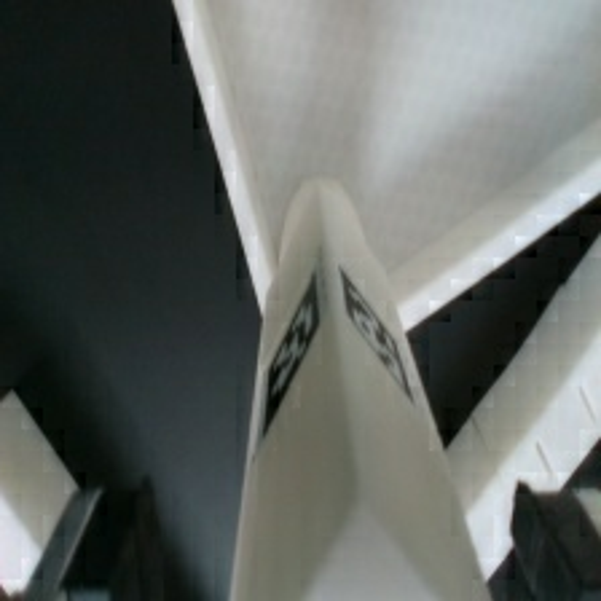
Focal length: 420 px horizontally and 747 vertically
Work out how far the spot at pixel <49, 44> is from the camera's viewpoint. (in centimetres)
about 17.5 centimetres

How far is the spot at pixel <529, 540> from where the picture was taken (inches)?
about 3.2 inches

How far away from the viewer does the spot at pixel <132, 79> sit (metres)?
about 0.177 metres

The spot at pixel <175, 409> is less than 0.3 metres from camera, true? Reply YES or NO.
YES

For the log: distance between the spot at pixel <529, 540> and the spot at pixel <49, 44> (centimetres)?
about 19.5 centimetres

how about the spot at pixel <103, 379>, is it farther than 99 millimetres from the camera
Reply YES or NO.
YES

